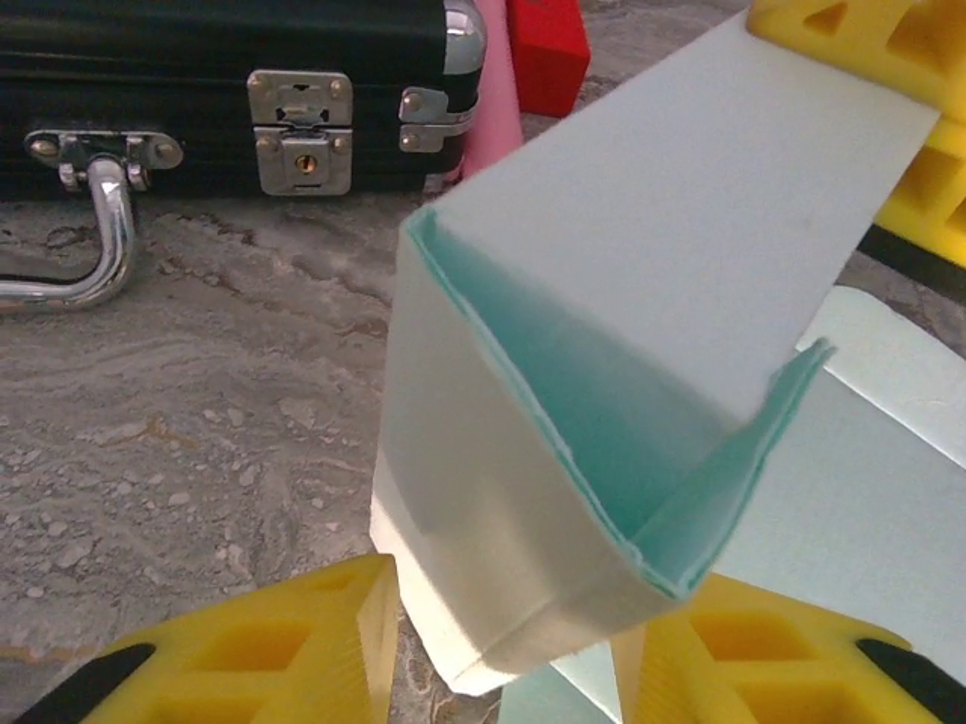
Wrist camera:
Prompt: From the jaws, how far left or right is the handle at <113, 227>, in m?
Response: 0.100 m left.

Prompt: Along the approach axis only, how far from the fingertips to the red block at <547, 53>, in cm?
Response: 19.3 cm.

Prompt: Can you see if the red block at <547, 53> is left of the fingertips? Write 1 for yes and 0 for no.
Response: 0

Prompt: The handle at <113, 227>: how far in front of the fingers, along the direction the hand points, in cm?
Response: 8.2 cm.

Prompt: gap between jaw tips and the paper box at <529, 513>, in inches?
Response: 1.3 in.

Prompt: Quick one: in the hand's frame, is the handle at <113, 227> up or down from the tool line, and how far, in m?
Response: 0.038 m up.

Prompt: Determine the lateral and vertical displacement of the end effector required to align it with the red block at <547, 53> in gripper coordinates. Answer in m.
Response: 0.019 m right, 0.082 m up.

